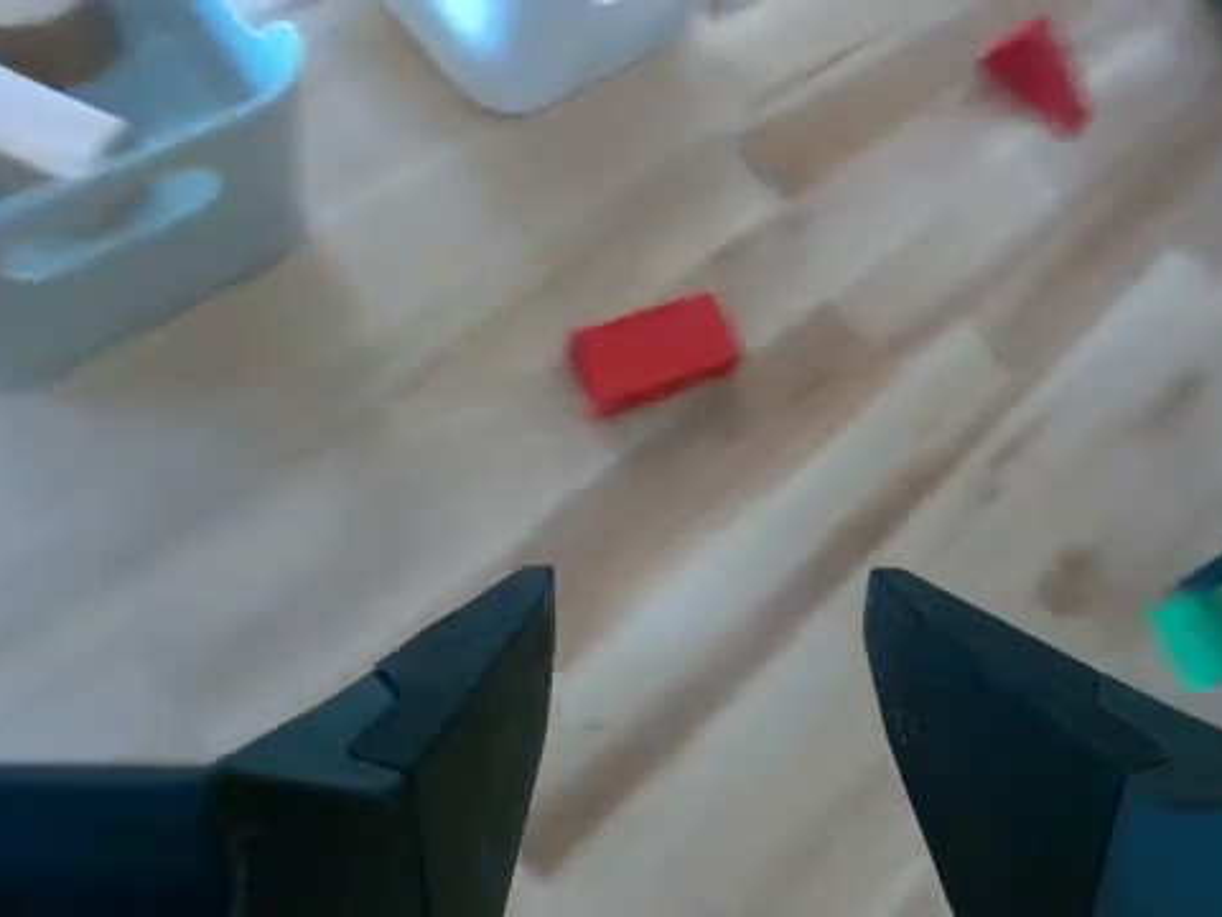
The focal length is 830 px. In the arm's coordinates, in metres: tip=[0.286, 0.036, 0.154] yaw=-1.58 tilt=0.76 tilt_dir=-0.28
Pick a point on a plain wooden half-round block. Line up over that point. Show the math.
Plain wooden half-round block: pixel (47, 36)
Where the gripper would land: (548, 720)
Gap right in the picture ≈ -0.183 m
Gap up in the picture ≈ 0.212 m
Picture right, in the arm's axes = (cos(yaw), sin(yaw)) = (cos(-1.58), sin(-1.58)) = (-0.009, -1.000)
Picture up, in the arm's axes = (-sin(yaw), cos(yaw)) = (1.000, -0.009)
Move = gap right × picture right + gap up × picture up = -0.183 × (-0.009, -1.000) + 0.212 × (1.000, -0.009) = (0.214, 0.181) m
New position = tip + move = (0.286, 0.036) + (0.214, 0.181) = (0.500, 0.217) m
Length of the move = √(0.214² + 0.181²) = 0.280 m
Already lined up (within 0.02 m)? 0.280 ≥ 0.02, so no
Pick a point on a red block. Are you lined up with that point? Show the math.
Red block: pixel (647, 355)
Where the gripper would land: (548, 720)
Gap right in the picture ≈ 0.028 m
Gap up in the picture ≈ 0.127 m
Picture right, in the arm's axes = (cos(yaw), sin(yaw)) = (cos(-1.58), sin(-1.58)) = (-0.009, -1.000)
Picture up, in the arm's axes = (-sin(yaw), cos(yaw)) = (1.000, -0.009)
Move = gap right × picture right + gap up × picture up = 0.028 × (-0.009, -1.000) + 0.127 × (1.000, -0.009) = (0.127, -0.029) m
New position = tip + move = (0.286, 0.036) + (0.127, -0.029) = (0.413, 0.007) m
Length of the move = √(0.127² + (-0.029)²) = 0.130 m
Lined up (within 0.02 m)? 0.130 ≥ 0.02, so no
